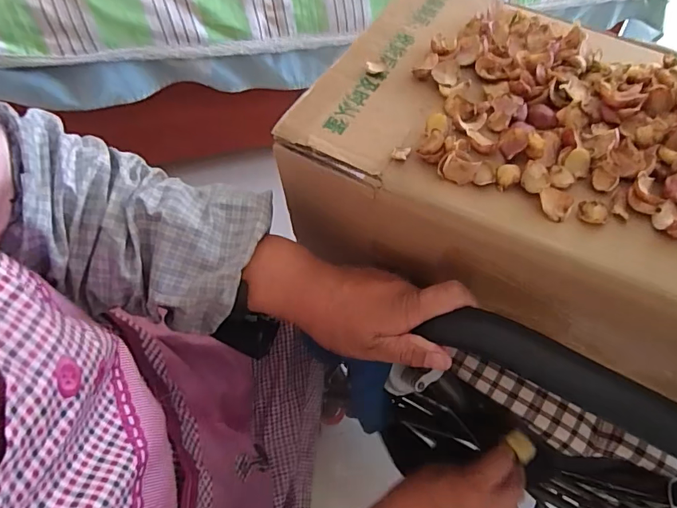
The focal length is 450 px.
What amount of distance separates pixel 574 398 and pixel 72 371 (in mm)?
275

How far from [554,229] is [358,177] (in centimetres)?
13.7

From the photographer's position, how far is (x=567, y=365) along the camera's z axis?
26.9 cm

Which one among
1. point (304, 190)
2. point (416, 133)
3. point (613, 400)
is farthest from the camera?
point (304, 190)

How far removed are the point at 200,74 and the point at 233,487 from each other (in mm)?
746

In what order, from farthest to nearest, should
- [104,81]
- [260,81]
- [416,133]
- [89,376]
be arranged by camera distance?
[260,81]
[104,81]
[416,133]
[89,376]

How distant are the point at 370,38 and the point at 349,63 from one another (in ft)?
0.15

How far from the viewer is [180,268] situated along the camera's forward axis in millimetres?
303

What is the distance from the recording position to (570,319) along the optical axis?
0.32 metres

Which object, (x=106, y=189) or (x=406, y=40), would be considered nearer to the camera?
(x=106, y=189)

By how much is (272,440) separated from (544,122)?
0.42 metres

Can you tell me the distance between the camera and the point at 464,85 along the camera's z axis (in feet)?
1.18

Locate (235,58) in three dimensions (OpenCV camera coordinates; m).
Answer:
(-0.183, -0.358, 0.889)

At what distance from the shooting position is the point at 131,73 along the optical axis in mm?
858

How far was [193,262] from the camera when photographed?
11.97 inches

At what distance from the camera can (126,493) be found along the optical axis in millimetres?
226

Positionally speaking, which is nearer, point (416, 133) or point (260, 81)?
point (416, 133)

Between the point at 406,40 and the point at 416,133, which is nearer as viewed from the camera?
the point at 416,133

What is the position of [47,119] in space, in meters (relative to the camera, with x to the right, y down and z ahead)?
(-0.185, -0.085, 0.324)

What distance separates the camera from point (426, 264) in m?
0.35

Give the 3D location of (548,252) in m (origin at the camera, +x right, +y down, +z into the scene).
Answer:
(0.138, -0.001, 0.279)

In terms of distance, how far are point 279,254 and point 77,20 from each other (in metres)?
0.69

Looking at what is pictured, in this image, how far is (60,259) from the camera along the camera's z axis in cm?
29.5
